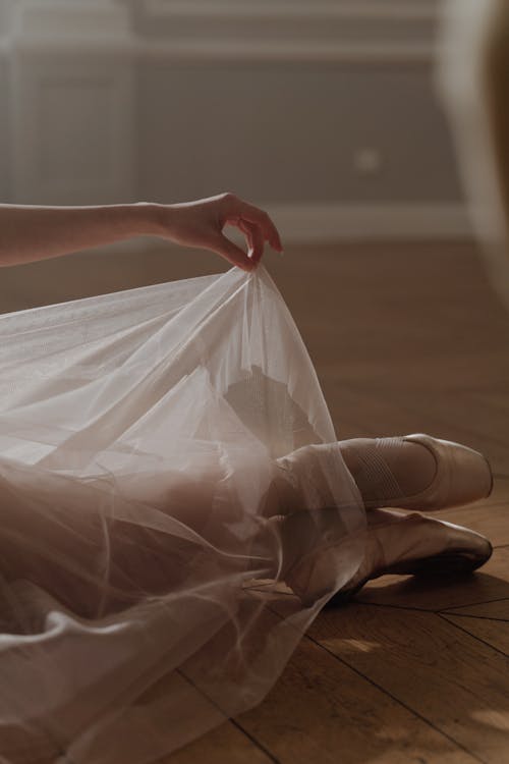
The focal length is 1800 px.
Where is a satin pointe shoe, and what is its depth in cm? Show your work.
Position in the image: (415, 548)
Endpoints: (332, 597), (487, 540)
Size in pixels = √((487 - 332)² + (597 - 540)²) = 165 px
Real size ≈ 19.5 cm
Depth = focal length × real size / size in pixels = 1800 × 19.5 / 165 = 212.7 cm
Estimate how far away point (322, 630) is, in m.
1.998
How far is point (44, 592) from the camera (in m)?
1.855
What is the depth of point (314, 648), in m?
1.950
